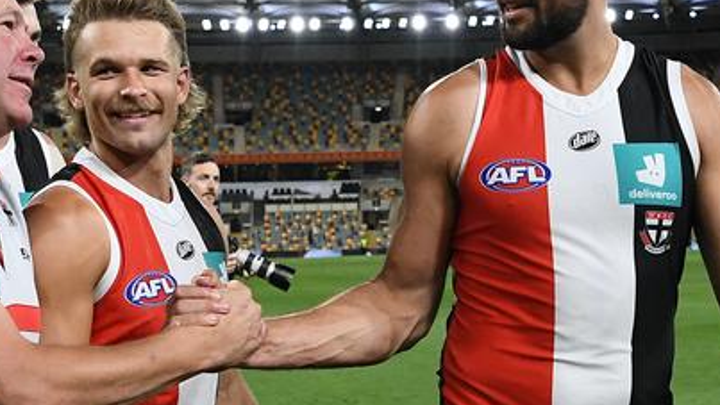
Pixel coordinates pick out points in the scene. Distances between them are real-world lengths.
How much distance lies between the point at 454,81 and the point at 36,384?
1.51 meters

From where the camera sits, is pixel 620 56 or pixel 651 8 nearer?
pixel 620 56

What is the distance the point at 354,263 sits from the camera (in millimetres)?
36251

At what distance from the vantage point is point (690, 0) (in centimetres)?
5372

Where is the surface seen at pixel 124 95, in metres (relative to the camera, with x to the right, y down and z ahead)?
(-0.66, -0.30, 3.14)

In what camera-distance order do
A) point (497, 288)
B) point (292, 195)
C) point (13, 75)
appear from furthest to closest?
1. point (292, 195)
2. point (497, 288)
3. point (13, 75)

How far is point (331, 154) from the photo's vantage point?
5336 centimetres

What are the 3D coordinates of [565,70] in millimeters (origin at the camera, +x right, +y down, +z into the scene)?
(590, -381, 3278)

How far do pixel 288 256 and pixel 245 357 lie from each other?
4132 cm

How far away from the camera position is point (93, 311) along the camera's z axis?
298 centimetres

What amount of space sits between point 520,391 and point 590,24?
1.06 meters

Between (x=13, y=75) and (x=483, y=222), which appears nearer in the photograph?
(x=13, y=75)

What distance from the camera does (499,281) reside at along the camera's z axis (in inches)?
124

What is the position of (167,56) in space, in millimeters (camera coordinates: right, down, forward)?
(-557, -423, 3223)

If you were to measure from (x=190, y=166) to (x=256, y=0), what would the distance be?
44.8 meters

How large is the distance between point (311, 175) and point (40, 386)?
51198 millimetres

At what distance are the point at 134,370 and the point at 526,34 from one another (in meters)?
1.47

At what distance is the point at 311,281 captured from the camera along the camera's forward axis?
27854mm

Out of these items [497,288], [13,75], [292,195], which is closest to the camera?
[13,75]

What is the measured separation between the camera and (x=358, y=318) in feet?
10.8

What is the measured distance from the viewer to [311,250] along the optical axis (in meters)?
44.9

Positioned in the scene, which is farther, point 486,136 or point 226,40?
point 226,40

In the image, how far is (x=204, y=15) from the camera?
5319cm
